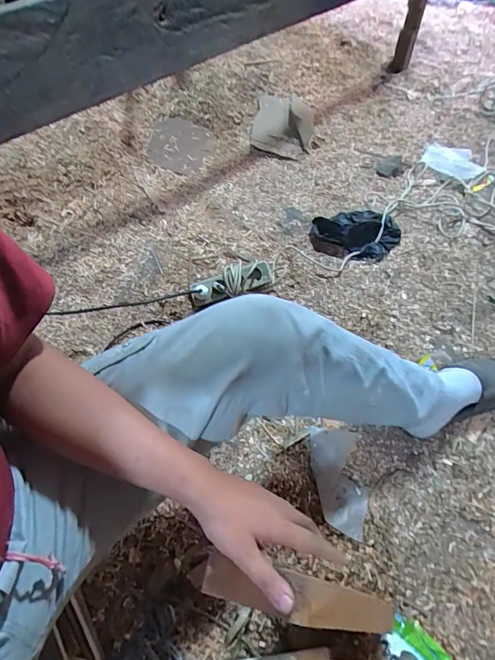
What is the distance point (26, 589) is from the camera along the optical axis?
0.373 meters

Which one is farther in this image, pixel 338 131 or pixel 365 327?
pixel 338 131

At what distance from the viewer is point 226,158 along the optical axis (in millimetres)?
1302

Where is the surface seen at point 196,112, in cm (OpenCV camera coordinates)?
(-17.3, -73.1, 130.5)

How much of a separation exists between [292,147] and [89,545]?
129.9cm

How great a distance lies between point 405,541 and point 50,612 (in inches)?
22.81

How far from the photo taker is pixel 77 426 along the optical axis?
394 millimetres

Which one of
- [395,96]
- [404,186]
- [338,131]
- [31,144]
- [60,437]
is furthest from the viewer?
[395,96]

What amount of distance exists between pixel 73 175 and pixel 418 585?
121.7 centimetres

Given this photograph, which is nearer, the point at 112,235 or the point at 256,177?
the point at 112,235

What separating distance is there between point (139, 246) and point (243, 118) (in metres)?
0.659

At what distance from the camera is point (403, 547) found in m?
0.688

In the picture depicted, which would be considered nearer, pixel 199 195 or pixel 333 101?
pixel 199 195

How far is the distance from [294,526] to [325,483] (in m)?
0.360

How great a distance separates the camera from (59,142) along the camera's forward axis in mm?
1142

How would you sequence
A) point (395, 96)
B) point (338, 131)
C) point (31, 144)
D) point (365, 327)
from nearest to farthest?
point (365, 327) < point (31, 144) < point (338, 131) < point (395, 96)

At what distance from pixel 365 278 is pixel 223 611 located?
811 millimetres

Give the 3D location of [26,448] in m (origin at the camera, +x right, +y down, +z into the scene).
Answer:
(-0.234, 0.125, 0.409)

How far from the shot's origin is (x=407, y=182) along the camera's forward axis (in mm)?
1334

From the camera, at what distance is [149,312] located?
3.127 feet

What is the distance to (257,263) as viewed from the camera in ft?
3.128

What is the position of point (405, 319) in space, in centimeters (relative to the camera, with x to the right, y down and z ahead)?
(40.0, -2.7, 98.0)

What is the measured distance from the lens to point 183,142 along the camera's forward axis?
4.107ft
